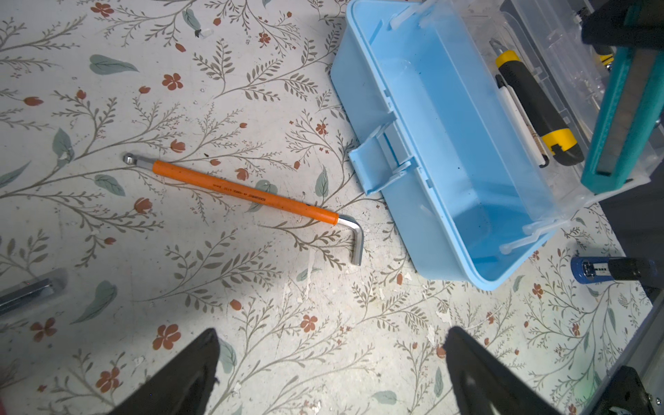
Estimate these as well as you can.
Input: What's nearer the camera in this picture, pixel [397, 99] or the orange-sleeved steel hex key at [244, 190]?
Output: orange-sleeved steel hex key at [244, 190]
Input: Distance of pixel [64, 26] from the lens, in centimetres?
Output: 19.3
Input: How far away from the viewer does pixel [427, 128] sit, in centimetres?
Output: 30.8
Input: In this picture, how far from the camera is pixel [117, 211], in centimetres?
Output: 17.6
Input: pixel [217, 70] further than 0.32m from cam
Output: no
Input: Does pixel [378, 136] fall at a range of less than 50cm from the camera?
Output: yes
